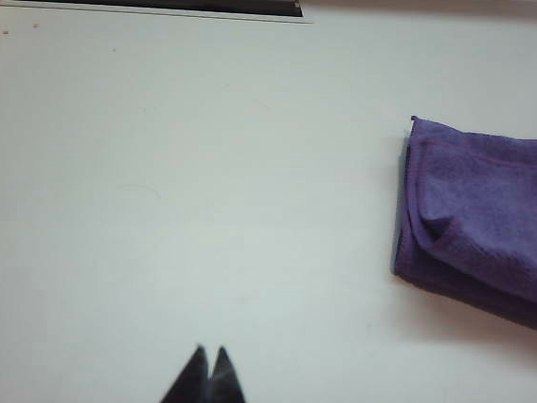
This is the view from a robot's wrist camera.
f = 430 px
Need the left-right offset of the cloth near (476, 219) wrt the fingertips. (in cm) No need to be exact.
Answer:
14 cm to the right
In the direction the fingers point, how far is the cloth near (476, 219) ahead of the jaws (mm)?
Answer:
approximately 160 mm
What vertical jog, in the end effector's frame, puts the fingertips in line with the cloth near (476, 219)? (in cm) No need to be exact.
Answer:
6 cm down
